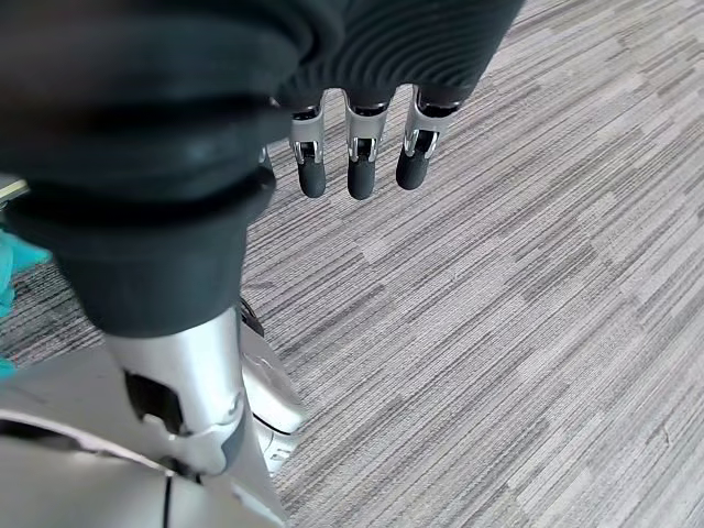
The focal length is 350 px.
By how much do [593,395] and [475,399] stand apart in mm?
248

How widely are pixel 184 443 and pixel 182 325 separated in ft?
0.12

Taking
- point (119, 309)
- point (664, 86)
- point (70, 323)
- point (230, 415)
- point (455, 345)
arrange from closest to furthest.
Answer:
point (119, 309) < point (230, 415) < point (70, 323) < point (455, 345) < point (664, 86)

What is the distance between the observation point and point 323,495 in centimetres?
53.4

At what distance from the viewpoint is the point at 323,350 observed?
0.56 metres

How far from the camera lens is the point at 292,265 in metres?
0.56

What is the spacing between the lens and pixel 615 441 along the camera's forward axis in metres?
0.66

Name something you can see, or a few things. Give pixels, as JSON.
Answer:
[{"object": "ribbed hand cover", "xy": [165, 133]}]

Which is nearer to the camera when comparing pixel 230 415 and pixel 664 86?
pixel 230 415

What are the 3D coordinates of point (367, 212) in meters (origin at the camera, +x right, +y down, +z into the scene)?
(0.056, -0.115, 0.602)

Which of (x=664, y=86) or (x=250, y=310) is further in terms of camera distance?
(x=664, y=86)

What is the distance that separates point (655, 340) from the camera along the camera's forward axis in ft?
2.31

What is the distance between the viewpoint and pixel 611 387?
66.9cm

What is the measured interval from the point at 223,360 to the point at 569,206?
0.80 m

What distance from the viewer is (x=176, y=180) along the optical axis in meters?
0.05

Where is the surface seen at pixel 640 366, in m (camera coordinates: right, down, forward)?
(0.605, 0.174, 0.690)

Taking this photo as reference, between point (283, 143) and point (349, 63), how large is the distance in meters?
0.56

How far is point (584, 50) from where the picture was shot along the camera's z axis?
75.0cm
